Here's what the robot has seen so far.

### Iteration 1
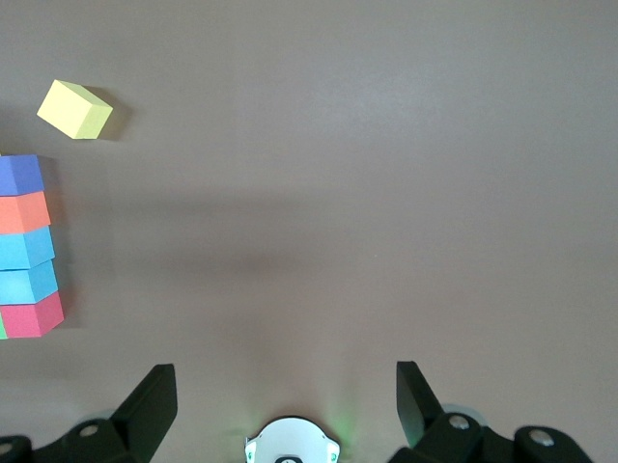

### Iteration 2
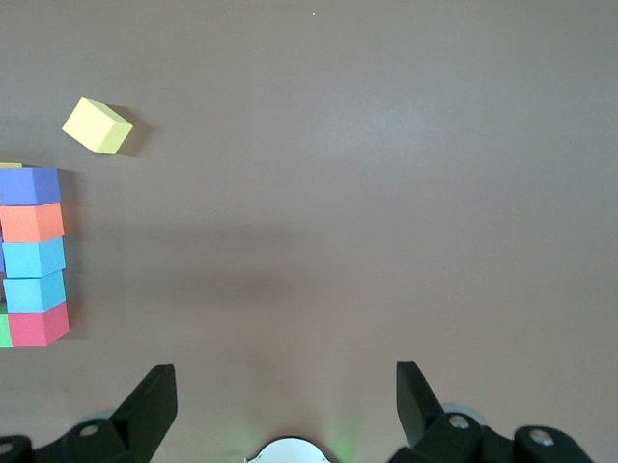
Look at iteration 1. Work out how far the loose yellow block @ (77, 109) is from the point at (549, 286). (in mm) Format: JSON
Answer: {"estimate_mm": 832}
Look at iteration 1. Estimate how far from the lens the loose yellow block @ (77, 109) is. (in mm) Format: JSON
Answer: {"estimate_mm": 542}
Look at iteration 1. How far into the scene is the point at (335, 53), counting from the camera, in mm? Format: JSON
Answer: {"estimate_mm": 579}
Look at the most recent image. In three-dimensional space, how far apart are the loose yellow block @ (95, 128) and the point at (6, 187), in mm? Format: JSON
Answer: {"estimate_mm": 178}
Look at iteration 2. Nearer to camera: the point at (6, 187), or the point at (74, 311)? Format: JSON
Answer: {"estimate": "point at (6, 187)"}
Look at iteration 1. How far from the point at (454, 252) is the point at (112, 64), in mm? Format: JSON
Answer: {"estimate_mm": 644}
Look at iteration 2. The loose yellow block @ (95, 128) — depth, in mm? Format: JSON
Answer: {"estimate_mm": 573}
